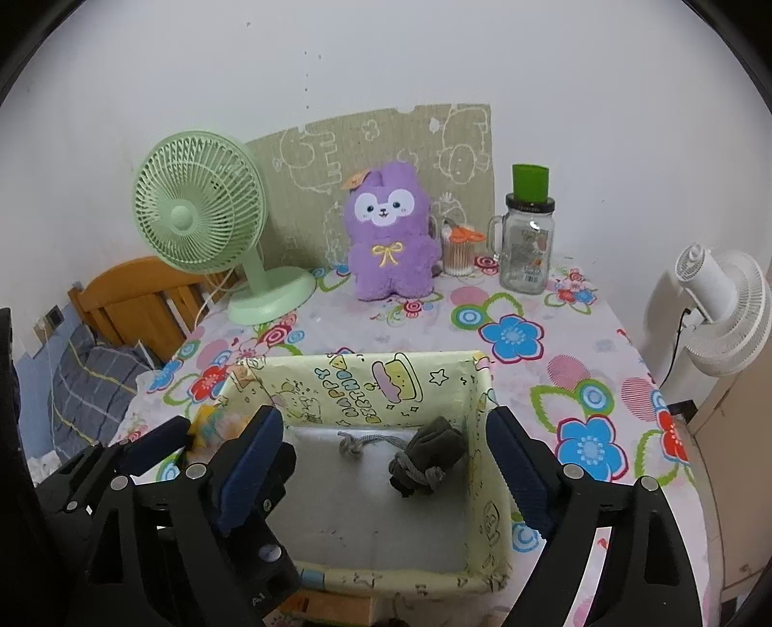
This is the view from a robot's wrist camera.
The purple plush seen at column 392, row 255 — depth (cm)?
It's roughly 41.3 cm from the lens.
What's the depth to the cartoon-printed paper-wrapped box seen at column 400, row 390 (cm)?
It's roughly 21.8 cm from the lens.
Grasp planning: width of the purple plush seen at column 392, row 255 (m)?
0.121 m, roughly.
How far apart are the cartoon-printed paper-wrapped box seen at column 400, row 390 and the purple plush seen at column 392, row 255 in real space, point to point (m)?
The distance is about 0.246 m.
